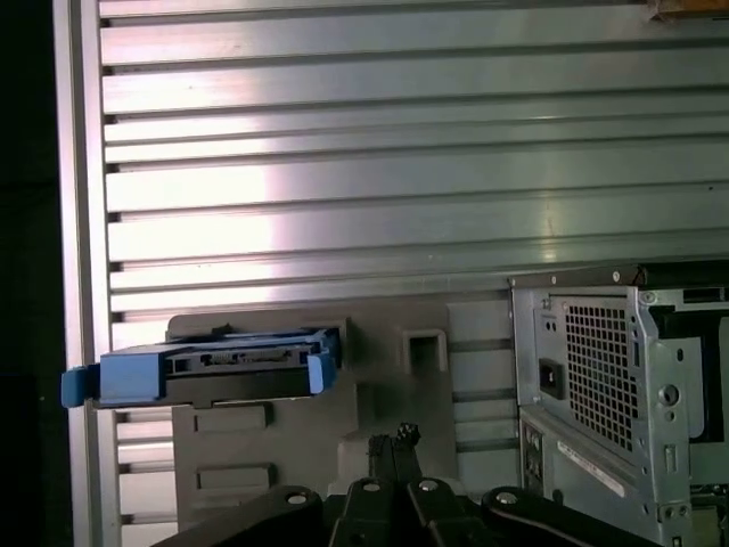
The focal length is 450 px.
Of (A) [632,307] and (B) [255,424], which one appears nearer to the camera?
(A) [632,307]

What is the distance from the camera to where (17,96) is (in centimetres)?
117.4

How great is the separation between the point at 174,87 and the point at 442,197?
0.763 feet

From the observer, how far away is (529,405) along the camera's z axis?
1.125 ft

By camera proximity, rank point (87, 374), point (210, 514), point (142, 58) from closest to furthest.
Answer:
point (87, 374) → point (210, 514) → point (142, 58)

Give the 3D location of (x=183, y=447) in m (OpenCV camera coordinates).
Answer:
(-0.137, 0.128, 0.343)

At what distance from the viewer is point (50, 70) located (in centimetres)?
117.9

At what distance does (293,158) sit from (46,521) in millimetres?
1282

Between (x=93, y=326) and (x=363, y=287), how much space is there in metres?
0.22

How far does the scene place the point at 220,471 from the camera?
1.106ft

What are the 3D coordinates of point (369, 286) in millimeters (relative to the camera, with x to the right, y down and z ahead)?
(5, 5, 358)

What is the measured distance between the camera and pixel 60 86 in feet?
1.17

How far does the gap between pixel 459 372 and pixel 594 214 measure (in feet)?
0.55

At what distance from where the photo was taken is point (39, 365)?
3.756 ft

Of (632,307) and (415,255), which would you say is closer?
(632,307)

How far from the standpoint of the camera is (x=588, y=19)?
364 millimetres

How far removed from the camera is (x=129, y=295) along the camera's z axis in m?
0.36

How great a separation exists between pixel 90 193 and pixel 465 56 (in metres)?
0.32

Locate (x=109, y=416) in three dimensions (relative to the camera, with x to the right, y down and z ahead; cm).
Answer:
(-19.9, 10.8, 35.2)

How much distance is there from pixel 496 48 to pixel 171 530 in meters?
0.46

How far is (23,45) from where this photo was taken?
1.18 metres

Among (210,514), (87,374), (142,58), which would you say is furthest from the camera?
(142,58)

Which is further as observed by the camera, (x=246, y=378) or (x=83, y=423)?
(x=83, y=423)
